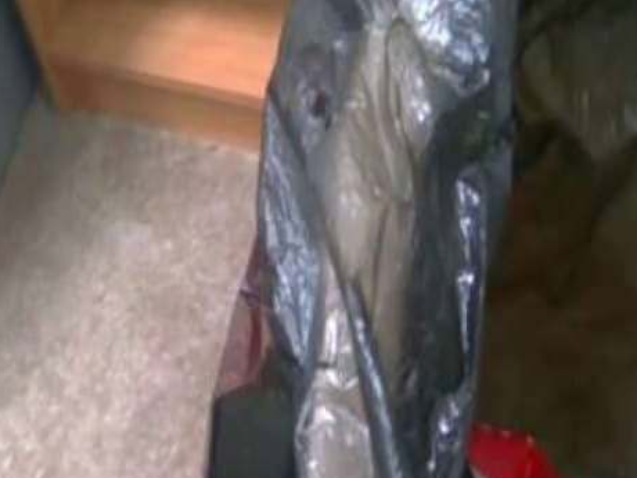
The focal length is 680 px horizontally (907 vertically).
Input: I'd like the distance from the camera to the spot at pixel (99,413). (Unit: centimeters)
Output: Estimated at 57.3 centimeters.
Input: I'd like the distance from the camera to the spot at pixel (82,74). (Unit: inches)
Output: About 27.8 inches from the camera.
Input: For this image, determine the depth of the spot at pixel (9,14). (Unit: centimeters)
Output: Close to 68.4 centimeters.
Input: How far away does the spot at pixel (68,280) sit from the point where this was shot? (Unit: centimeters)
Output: Looks like 64.3 centimeters.
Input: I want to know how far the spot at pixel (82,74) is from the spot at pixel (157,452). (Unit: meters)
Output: 0.325 meters or so.
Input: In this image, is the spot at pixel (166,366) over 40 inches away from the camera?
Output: no
